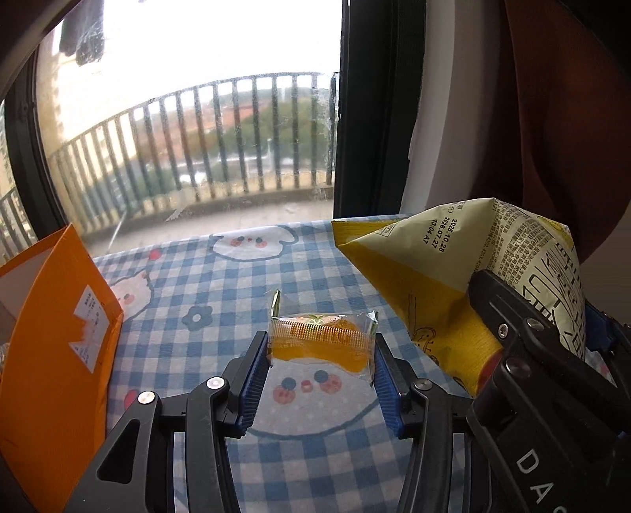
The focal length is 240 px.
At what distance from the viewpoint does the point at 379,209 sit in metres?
0.464

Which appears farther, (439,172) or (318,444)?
(439,172)

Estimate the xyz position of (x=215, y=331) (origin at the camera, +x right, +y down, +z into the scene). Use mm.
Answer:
(-89, 48, 193)

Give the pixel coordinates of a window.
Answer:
[189,118]

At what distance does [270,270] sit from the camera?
246 mm

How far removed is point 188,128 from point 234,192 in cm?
17.2

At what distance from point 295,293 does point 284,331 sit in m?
0.118

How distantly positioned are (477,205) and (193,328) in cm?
22.6

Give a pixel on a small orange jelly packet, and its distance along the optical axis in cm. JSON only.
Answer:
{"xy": [322, 343], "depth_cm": 10.3}

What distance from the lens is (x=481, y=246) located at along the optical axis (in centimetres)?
9.1

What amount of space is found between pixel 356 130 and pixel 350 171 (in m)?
0.085

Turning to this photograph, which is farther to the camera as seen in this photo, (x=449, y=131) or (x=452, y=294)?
(x=449, y=131)

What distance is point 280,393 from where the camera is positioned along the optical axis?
15.8 cm

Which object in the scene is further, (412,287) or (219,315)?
(219,315)

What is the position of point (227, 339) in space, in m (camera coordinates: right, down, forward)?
(-0.076, 0.054, 0.187)

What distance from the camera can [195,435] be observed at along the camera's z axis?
47mm

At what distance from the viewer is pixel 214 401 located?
64 mm

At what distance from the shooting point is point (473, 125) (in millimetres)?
272

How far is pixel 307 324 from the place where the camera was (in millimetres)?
111
